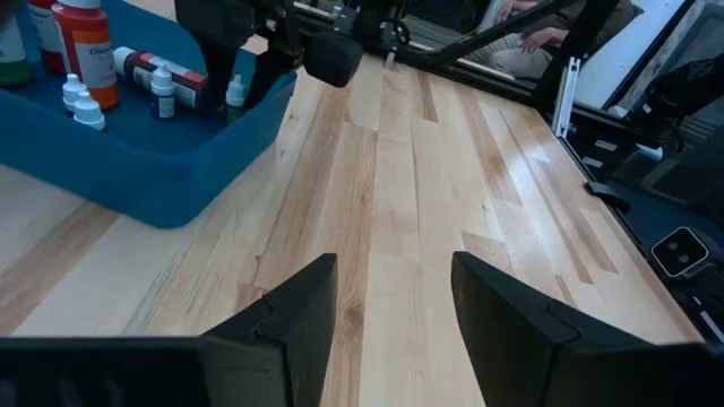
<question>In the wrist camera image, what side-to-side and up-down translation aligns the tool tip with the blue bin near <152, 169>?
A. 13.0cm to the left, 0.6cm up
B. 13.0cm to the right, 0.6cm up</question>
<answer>A</answer>
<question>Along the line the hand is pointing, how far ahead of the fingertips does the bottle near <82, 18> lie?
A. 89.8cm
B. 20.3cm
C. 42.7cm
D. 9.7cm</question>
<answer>B</answer>
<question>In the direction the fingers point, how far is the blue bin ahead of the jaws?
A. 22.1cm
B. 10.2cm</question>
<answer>B</answer>
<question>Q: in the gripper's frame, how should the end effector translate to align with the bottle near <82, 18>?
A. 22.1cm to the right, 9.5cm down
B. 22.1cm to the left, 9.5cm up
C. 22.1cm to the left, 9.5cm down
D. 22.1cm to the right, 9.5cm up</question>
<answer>B</answer>
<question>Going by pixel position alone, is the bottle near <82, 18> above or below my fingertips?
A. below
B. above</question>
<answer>B</answer>
